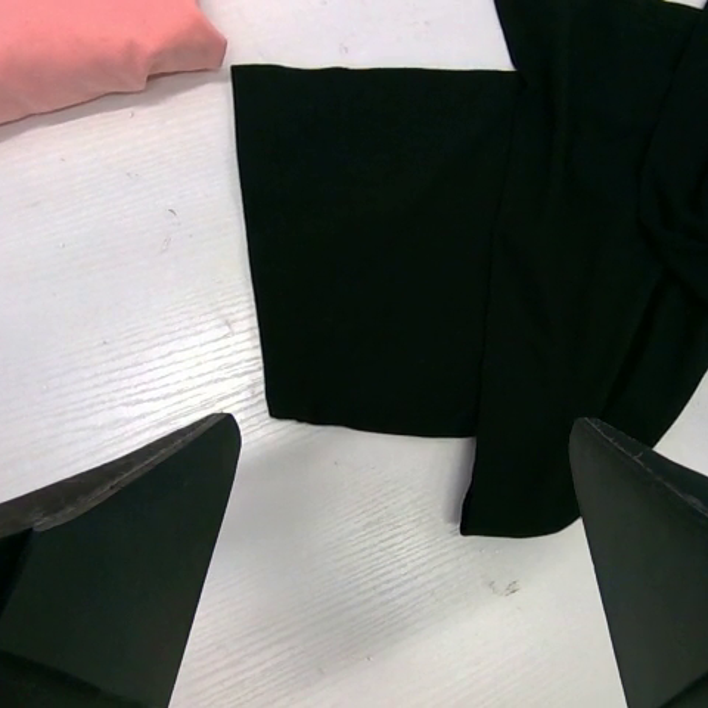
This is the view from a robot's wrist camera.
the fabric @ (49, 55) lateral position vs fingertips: 159 mm left
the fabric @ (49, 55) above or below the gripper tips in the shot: above
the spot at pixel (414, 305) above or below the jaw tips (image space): above
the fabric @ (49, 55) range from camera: 248 mm
